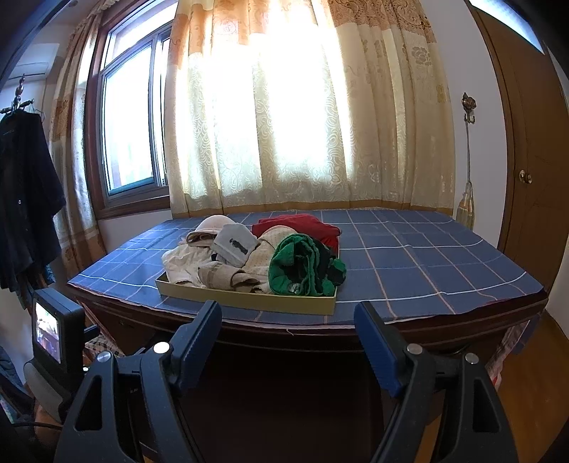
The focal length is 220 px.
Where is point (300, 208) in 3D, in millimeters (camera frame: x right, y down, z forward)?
(48, -133, 788)

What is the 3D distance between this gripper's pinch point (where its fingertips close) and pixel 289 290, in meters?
0.15

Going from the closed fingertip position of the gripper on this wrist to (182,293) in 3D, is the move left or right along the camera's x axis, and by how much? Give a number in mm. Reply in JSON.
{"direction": "left", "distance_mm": 170}

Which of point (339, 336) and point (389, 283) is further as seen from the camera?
point (389, 283)

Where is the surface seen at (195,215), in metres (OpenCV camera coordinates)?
(-0.392, -0.126, 0.873)

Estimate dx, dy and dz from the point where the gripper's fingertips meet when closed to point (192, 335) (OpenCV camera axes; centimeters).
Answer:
(-3.9, 0.0, -5.2)

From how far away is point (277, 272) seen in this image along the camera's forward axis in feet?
0.95

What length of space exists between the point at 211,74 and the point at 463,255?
971 mm

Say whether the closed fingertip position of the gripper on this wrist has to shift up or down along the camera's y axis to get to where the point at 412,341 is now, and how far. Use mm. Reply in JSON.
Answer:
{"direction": "down", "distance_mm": 93}

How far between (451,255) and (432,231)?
6.00 inches

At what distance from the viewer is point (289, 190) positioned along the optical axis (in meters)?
0.77

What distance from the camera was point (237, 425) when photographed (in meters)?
0.25

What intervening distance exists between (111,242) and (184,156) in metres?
0.88

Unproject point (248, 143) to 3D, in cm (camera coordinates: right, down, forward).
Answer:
(-13.6, -35.5, 70.3)

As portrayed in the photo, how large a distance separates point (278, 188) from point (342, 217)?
0.25m

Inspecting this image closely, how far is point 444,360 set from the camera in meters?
0.06

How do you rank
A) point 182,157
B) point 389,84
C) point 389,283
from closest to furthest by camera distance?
point 389,283, point 389,84, point 182,157

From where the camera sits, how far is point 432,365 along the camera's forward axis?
0.06 metres

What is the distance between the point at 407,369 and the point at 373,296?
0.26 m

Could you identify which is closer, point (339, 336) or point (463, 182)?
point (339, 336)

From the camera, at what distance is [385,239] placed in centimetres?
49.0

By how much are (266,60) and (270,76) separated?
0.07 meters

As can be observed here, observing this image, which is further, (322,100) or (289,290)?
(322,100)

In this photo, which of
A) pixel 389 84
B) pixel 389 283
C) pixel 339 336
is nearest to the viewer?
pixel 339 336

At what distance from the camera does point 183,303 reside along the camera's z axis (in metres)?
0.32

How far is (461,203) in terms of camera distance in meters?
0.65

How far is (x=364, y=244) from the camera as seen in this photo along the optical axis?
1.557ft
